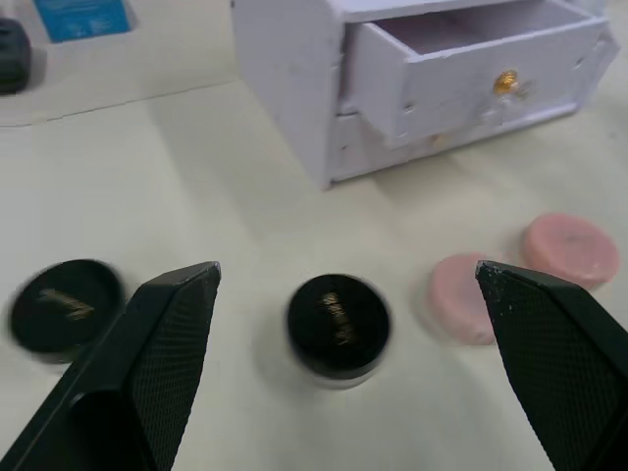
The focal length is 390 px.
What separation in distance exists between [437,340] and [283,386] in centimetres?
7.8

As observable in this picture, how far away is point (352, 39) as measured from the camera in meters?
0.196

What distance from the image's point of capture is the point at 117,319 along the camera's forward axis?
6.6cm

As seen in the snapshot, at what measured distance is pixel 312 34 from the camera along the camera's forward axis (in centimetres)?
21.2

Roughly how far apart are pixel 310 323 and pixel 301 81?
0.151 metres

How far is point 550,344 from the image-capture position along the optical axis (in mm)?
72

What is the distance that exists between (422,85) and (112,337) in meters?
0.175

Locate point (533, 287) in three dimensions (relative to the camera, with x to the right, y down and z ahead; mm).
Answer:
(45, 11, 78)

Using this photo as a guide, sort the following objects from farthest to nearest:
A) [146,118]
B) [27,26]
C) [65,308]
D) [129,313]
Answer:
[27,26] > [146,118] > [65,308] > [129,313]

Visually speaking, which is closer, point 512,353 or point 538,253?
point 512,353

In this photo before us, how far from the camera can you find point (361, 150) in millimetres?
255

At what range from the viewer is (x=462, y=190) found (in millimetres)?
271

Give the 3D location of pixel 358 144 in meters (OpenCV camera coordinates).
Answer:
(0.029, -0.057, 0.250)

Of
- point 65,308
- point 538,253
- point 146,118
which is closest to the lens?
point 65,308

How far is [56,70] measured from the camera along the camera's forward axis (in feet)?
1.191

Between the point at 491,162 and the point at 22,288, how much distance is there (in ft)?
1.000

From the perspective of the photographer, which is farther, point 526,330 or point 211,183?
point 211,183

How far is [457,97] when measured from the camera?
0.668 feet

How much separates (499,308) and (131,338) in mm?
79

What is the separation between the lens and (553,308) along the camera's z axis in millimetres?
71

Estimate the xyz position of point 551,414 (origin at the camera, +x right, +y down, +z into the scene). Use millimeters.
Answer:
(44, 34, 71)

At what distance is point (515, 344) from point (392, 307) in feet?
0.387

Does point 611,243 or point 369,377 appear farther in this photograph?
point 611,243
